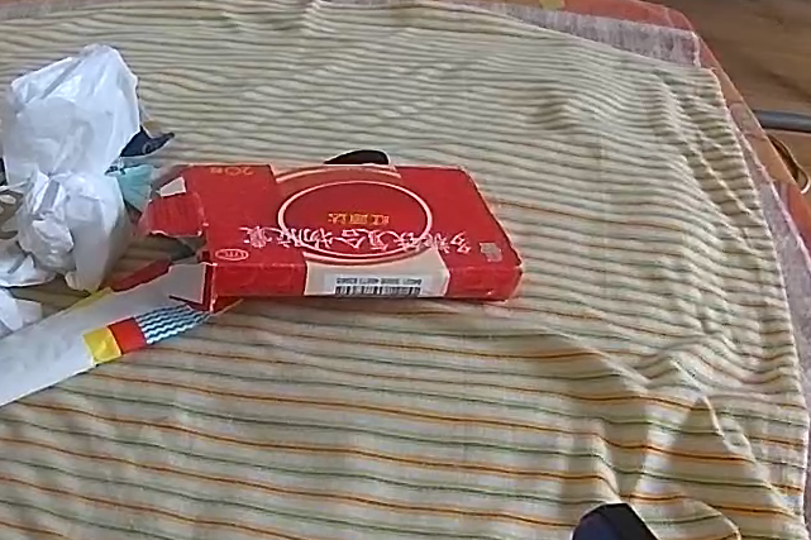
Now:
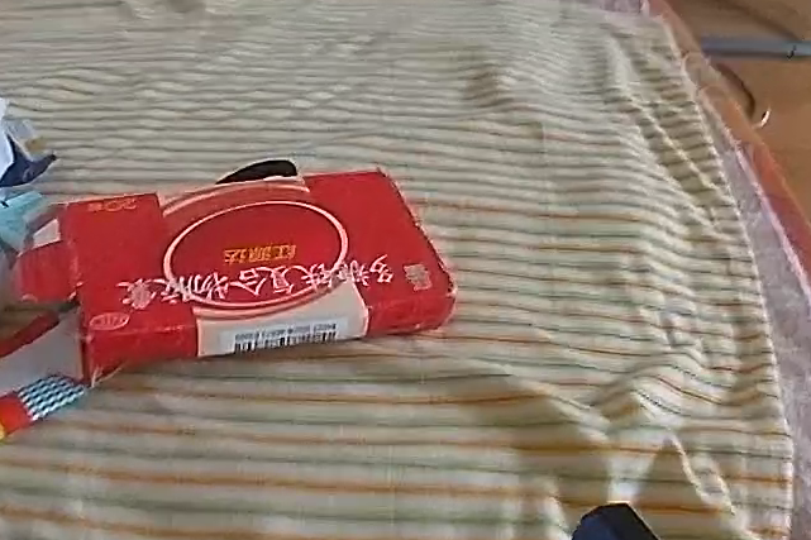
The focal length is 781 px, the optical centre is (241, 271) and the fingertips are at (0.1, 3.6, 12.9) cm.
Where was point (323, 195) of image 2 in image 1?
[412, 181]
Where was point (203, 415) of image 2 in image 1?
[299, 350]
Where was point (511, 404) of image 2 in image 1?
[567, 360]
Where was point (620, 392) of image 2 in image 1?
[660, 360]
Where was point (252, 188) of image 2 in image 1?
[351, 169]
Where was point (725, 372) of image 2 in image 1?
[751, 358]
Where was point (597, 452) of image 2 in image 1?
[640, 402]
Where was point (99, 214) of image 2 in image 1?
[219, 176]
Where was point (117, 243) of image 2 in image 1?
[236, 198]
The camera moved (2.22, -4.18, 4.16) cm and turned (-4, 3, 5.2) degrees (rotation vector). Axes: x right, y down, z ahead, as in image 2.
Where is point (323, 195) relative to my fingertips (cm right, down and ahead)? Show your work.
Same point in image 1: (412, 181)
Lens distortion: small
Corrected for the turn = (412, 181) rotated by (4, -3, -5.2) degrees = (360, 113)
Parallax in y = 113 − 195 = -82 px
Pixels from centre = 113 − 271 = -158 px
Depth = (focal length × move down − pixels from centre × move ahead) ÷ parallax = (781 × (-4.18) − (-158) × 4.16) ÷ (-82) = (-3264.58 − (-657.28)) ÷ (-82) = -2607.3 ÷ (-82) = 31.8 cm
Right of the camera = (x − centre x) × depth ÷ focal length = (323 − 241) × 31.8 ÷ 781 = 3.3 cm
Down from the camera = (y − centre y) × depth ÷ focal length = (195 − 271) × 31.8 ÷ 781 = -3.1 cm
From the fingertips = (right, down, depth) − fingertips = (3.3, -3.1, 31.8) − (0.1, 3.6, 12.9) = (3.2, -6.7, 18.9) cm
If I closed now, would that point be between the fingertips? no
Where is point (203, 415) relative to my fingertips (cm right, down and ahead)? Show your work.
Same point in image 1: (299, 350)
Lens distortion: small
Corrected for the turn = (299, 350) rotated by (4, -3, -5.2) degrees = (262, 291)
Parallax in y = 291 − 415 = -124 px
Pixels from centre = 291 − 271 = 20 px
Depth = (focal length × move down − pixels from centre × move ahead) ÷ parallax = (781 × (-4.18) − 20 × 4.16) ÷ (-124) = (-3264.58 − 83.2) ÷ (-124) = -3347.78 ÷ (-124) = 27.0 cm
Right of the camera = (x − centre x) × depth ÷ focal length = (203 − 241) × 27.0 ÷ 781 = -1.3 cm
Down from the camera = (y − centre y) × depth ÷ focal length = (415 − 271) × 27.0 ÷ 781 = 5.0 cm
From the fingertips = (right, down, depth) − fingertips = (-1.3, 5.0, 27.0) − (0.1, 3.6, 12.9) = (-1.4, 1.4, 14.1) cm
If I closed now, would that point be between the fingertips? no
